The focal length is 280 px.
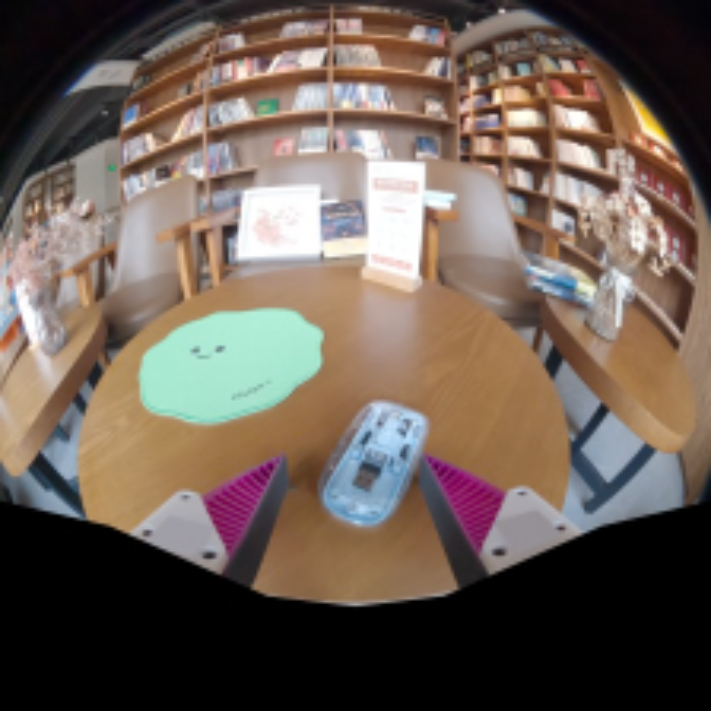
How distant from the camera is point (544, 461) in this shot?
19.7 centimetres

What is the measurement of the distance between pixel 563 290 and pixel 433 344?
42.0cm

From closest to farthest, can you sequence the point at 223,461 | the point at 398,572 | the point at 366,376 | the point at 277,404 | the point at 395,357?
the point at 398,572 → the point at 223,461 → the point at 277,404 → the point at 366,376 → the point at 395,357

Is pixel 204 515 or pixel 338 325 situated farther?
pixel 338 325

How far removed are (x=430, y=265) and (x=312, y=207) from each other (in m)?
0.466

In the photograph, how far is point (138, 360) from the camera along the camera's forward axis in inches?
11.94

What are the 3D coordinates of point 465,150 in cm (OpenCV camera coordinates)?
(163.1, -304.7, 305.3)

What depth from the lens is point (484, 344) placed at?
34.0 centimetres

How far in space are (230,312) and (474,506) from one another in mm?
410

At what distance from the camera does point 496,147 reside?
229.7 cm

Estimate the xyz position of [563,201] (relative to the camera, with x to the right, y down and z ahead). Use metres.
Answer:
(1.739, -1.282, 1.528)

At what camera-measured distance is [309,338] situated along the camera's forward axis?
34.4 cm

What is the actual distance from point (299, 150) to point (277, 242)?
114.3 cm

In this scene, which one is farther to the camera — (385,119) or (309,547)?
(385,119)

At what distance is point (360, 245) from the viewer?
90.7 centimetres

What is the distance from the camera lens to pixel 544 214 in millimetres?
2064

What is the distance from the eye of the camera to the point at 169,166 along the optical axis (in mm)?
1383

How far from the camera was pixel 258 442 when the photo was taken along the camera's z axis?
0.223 meters

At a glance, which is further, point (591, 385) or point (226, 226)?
point (226, 226)

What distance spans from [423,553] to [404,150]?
92.57 inches

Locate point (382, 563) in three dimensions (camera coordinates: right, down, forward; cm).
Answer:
(1.8, 13.9, 14.5)

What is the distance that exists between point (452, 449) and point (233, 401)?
0.693 feet

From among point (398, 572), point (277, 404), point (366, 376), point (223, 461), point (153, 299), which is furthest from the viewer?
point (153, 299)
